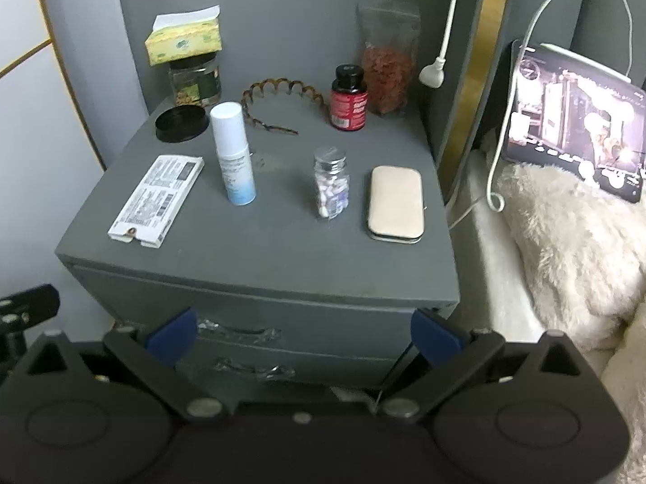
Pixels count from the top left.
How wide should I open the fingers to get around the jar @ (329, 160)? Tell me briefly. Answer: The jar @ (329, 160): about 37 millimetres.
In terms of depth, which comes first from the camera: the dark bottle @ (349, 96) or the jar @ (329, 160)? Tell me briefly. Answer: The jar is in front.
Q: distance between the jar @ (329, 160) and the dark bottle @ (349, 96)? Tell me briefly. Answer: Straight line: 178 millimetres.
